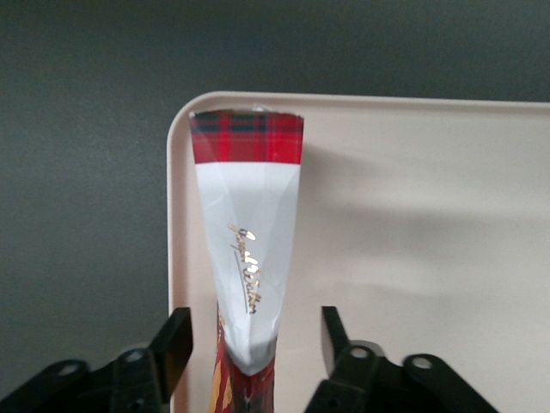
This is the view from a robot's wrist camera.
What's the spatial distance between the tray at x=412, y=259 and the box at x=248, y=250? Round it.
roughly 14 centimeters
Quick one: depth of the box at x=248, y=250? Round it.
roughly 13 centimeters
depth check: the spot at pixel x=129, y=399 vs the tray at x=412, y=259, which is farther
the tray at x=412, y=259
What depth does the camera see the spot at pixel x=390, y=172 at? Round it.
roughly 21 centimeters
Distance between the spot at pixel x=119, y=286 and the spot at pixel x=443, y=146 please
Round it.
roughly 23 centimeters
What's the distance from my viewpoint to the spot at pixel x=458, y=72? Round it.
roughly 21 centimeters
